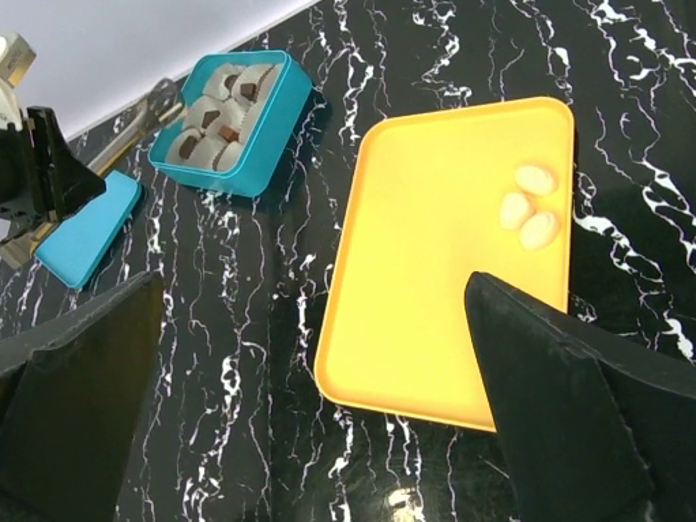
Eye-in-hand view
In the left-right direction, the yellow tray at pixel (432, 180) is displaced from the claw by 11.8 cm to the right.
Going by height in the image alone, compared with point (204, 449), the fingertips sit higher.
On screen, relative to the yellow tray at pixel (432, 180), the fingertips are lower.
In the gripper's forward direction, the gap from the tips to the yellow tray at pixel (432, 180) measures 29.6 cm.
